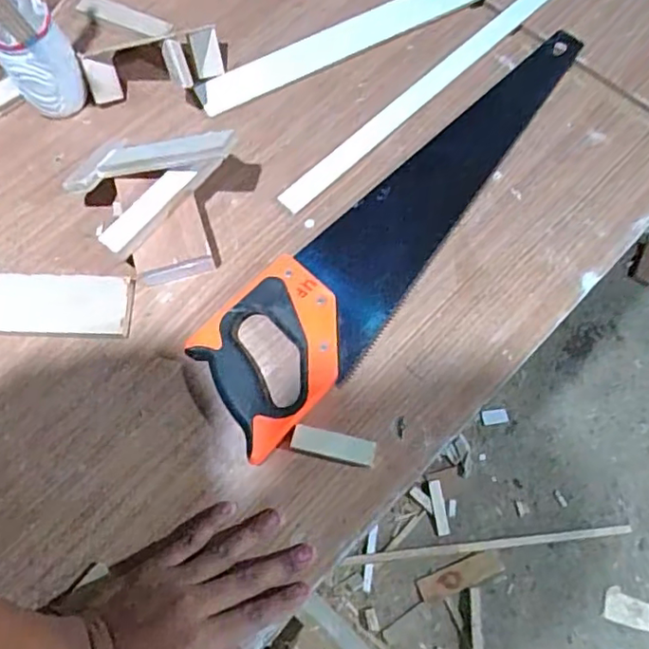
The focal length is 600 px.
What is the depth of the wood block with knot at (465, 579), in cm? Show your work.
Endpoints: (419, 596), (500, 557)
True span ≈ 17.1 cm
Span in pixels = √((500 - 419)² + (596 - 557)²) = 90 px
Distance from the camera = focal length · true span / span in pixels = 600 · 17.1 / 90 = 114.0 cm
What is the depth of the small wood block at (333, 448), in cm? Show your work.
Endpoints: (291, 435), (375, 456)
True span ≈ 6.9 cm
Span in pixels = √((375 - 291)² + (456 - 435)²) = 87 px
Distance from the camera = focal length · true span / span in pixels = 600 · 6.9 / 87 = 47.6 cm
